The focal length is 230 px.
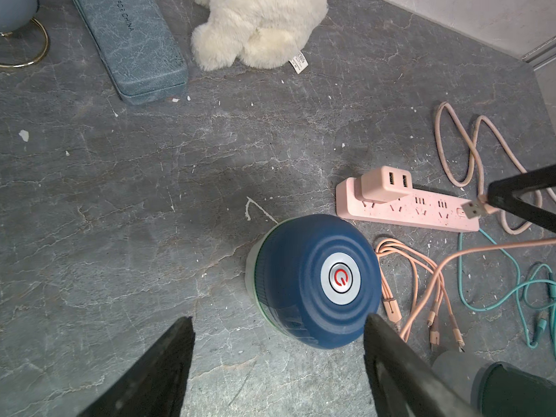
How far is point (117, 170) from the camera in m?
0.219

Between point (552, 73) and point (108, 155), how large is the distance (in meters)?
0.977

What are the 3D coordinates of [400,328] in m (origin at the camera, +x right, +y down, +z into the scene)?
(0.150, 0.138, 0.291)

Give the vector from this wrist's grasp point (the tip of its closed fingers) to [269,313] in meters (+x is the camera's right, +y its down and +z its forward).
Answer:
(-0.006, 0.020, 0.065)

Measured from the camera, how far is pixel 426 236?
33.9cm

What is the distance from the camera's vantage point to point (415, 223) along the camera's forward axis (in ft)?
0.977

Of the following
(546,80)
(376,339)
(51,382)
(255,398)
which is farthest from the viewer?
(546,80)

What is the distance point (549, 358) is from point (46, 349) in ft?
2.133

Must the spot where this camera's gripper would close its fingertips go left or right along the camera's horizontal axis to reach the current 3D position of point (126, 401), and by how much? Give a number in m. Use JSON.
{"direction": "left", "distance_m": 0.039}

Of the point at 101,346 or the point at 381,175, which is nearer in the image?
the point at 101,346

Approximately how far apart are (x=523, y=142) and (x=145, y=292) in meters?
0.730

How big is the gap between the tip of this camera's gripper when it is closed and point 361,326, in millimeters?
76

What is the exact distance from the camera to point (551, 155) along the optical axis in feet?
1.717

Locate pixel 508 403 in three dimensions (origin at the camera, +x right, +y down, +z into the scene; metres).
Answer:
(0.213, 0.169, 0.222)

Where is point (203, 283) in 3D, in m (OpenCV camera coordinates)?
(-0.071, 0.066, 0.226)

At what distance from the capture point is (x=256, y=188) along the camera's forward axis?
263 millimetres

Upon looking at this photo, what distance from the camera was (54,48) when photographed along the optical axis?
22.0cm

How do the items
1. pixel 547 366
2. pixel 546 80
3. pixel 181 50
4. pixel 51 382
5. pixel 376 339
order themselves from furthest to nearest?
pixel 546 80
pixel 547 366
pixel 181 50
pixel 51 382
pixel 376 339

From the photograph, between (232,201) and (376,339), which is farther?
(232,201)

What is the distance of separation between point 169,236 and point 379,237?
0.254 metres

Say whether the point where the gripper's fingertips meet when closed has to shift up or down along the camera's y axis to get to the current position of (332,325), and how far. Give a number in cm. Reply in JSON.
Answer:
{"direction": "down", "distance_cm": 1.8}

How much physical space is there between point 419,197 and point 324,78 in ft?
0.671

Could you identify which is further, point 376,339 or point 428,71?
point 428,71

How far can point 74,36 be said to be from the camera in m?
0.227

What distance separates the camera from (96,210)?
20.7 cm

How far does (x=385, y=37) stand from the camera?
400 millimetres

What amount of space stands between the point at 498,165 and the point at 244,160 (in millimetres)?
490
